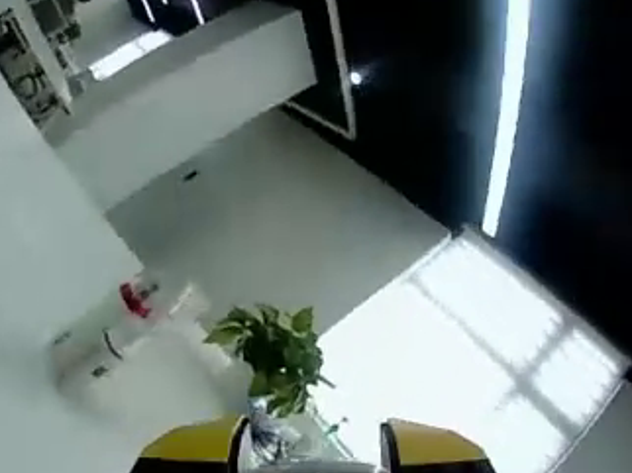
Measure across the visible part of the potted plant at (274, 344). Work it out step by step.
Real span ≈ 31.7 cm
Edge pixels: (246, 308), (309, 388)
Span in pixels = √((309 - 246)² + (388 - 308)²) = 102 px
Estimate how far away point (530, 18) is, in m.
1.491
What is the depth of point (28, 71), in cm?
344.7
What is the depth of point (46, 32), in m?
2.876
